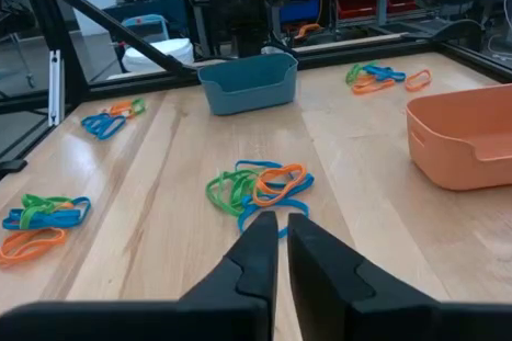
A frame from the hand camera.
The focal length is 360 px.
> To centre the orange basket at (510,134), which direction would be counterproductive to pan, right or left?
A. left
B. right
A. left
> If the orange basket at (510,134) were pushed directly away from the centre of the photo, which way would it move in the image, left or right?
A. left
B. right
B. right
